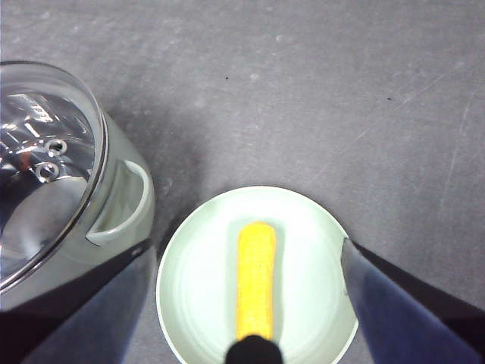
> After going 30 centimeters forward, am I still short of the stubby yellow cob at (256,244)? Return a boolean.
False
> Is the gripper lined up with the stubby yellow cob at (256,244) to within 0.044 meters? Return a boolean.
False
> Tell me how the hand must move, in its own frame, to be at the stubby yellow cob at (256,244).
Right by 0.8 centimeters, down by 10.7 centimeters and forward by 17.4 centimeters
